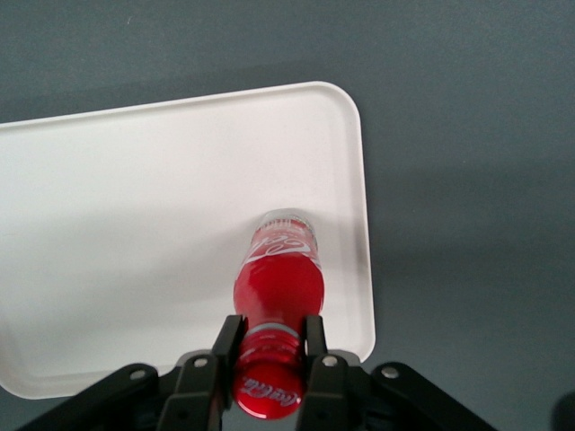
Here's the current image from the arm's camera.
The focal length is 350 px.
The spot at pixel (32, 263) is 0.0cm above the work surface.
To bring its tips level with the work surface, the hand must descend 15.8cm.
